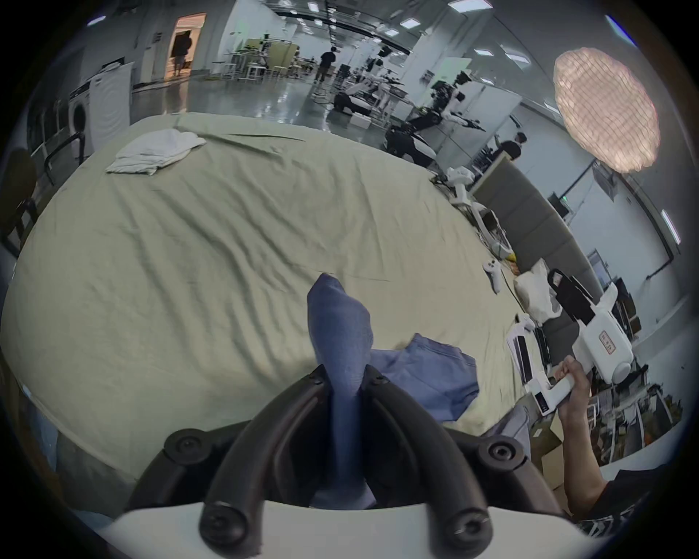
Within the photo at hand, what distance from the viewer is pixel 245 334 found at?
25.0 centimetres

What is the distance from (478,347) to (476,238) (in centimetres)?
51.9

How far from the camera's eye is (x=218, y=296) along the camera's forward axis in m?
0.259

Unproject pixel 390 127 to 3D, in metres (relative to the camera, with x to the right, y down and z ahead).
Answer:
(0.537, -2.031, 2.232)

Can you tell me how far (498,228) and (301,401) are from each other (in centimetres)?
99.8

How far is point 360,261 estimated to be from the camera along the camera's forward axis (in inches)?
15.91

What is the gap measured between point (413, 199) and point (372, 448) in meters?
0.731

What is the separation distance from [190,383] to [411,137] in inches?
112.32

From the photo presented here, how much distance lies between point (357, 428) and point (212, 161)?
0.611 m

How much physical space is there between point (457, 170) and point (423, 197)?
1.000ft

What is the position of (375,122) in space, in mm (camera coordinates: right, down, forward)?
(460, -2867, 3010)

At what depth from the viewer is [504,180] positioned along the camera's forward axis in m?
0.876

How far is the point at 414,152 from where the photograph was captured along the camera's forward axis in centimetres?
217.3

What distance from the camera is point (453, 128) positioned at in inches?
99.19

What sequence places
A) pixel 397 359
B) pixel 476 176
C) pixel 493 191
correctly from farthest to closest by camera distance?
pixel 476 176 > pixel 493 191 > pixel 397 359

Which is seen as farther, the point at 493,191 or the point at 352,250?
the point at 493,191

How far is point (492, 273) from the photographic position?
0.612 metres

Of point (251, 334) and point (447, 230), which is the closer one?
point (251, 334)

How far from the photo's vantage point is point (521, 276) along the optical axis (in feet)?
2.336

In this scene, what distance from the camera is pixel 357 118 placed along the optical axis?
259.7 centimetres

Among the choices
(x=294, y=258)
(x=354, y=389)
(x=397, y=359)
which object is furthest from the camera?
(x=294, y=258)

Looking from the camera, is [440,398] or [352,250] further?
[352,250]

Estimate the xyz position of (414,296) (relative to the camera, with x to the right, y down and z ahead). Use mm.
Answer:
(135, 35, 417)
